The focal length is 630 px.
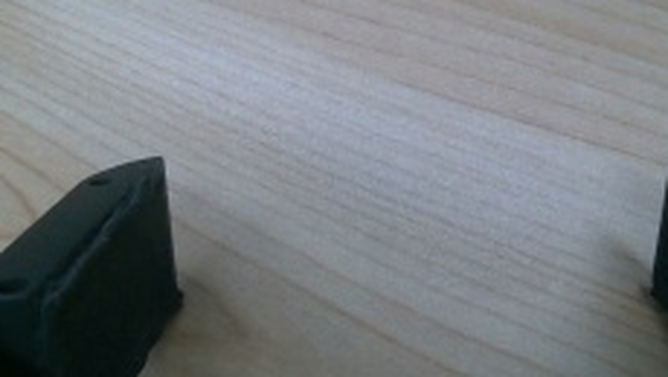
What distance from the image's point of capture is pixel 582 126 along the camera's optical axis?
115 millimetres

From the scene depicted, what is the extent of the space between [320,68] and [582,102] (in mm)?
51

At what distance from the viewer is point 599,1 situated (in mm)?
128

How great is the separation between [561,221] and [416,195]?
0.025m

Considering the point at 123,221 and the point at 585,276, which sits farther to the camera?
the point at 585,276

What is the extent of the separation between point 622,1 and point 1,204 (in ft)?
0.416

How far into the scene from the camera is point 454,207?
0.109 meters

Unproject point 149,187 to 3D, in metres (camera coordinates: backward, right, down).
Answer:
(-0.081, -0.023, 0.000)

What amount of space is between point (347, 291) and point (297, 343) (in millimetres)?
11

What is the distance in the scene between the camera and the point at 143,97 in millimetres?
122

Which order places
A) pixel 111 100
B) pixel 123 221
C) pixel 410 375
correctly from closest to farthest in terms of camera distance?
1. pixel 123 221
2. pixel 410 375
3. pixel 111 100

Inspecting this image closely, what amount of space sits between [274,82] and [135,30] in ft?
0.105

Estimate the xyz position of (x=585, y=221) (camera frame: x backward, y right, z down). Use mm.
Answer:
(-107, 43, 6)

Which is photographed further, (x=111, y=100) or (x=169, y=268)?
(x=111, y=100)

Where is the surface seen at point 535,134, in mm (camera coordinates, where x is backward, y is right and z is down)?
(-115, 37, -10)

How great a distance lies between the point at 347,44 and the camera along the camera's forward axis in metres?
0.125

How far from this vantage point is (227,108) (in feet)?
0.393

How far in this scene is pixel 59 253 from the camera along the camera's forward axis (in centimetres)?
6.5

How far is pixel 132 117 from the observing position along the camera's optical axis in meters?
0.120

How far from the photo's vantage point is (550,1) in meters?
0.128

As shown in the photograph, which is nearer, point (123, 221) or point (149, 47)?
point (123, 221)

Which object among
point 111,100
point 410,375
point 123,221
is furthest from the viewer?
point 111,100

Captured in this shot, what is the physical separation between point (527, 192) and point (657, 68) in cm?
4.0
